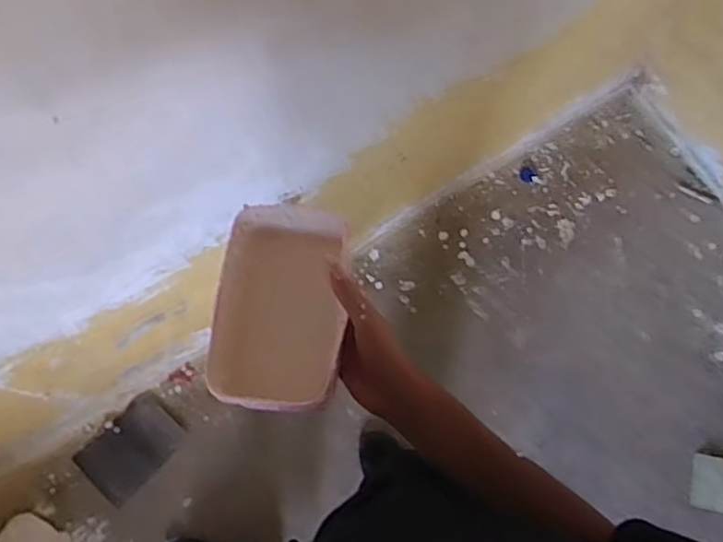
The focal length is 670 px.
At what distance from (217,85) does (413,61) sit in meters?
0.365

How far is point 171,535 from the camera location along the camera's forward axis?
150.7 cm

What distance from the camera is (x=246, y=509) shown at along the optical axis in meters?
1.510

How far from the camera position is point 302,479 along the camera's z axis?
150.1 centimetres

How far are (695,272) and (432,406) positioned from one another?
1330 mm

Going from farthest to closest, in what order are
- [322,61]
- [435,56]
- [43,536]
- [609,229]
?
[609,229]
[43,536]
[435,56]
[322,61]

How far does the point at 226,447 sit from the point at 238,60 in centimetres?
100.4

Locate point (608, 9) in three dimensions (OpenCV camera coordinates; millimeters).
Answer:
(588, -623, 1587)

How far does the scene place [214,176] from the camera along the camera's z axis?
891mm

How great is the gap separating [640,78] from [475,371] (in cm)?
84.3

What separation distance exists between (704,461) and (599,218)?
0.623 meters

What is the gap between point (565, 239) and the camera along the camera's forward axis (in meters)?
1.658

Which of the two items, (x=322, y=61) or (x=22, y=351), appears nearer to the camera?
(x=322, y=61)

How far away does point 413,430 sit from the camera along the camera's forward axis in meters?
0.589

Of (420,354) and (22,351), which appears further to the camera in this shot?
(420,354)

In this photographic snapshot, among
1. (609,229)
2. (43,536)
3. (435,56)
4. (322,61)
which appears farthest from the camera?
(609,229)

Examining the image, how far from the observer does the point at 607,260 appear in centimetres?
164.1

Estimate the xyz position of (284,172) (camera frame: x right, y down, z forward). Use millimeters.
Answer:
(-118, -151, 1034)

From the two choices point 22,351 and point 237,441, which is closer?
point 22,351

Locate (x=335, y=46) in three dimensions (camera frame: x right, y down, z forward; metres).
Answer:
(-0.034, -0.288, 0.861)

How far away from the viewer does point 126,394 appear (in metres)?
1.555

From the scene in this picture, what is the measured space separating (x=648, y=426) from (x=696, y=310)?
0.306m

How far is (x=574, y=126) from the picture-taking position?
5.533 ft
